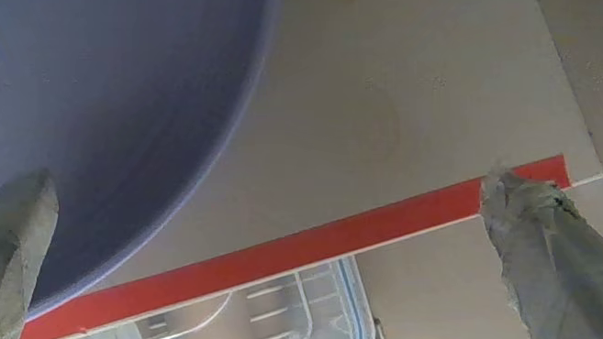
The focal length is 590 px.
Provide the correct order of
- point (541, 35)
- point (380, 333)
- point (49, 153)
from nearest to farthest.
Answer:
point (49, 153), point (541, 35), point (380, 333)

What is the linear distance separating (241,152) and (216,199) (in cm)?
1.6

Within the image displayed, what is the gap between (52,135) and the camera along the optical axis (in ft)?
0.522

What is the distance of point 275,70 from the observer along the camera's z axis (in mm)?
178

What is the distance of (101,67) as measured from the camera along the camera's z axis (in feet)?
0.542

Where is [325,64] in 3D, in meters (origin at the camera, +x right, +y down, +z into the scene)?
(0.006, -0.031, 0.180)

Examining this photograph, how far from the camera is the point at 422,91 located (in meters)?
0.181

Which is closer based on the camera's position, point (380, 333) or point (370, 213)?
point (370, 213)

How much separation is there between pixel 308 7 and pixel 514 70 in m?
0.063

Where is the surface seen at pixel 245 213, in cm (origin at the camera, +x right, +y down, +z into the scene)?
(-1.6, 1.3, 16.6)

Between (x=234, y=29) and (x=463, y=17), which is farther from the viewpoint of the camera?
(x=463, y=17)

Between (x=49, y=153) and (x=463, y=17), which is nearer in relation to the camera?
(x=49, y=153)

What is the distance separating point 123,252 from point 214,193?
0.043 metres

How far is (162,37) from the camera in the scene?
0.549ft

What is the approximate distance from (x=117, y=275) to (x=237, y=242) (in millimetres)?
35

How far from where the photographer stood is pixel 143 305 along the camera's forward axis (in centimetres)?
15.6

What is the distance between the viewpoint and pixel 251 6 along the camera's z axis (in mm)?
158

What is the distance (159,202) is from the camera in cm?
13.6

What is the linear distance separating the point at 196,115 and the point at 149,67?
24 mm

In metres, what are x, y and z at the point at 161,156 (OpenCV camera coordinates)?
(-0.037, -0.003, 0.151)

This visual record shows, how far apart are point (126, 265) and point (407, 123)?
91 millimetres

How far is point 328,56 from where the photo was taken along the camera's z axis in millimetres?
181

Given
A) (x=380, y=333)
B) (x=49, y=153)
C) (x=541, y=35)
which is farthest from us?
(x=380, y=333)
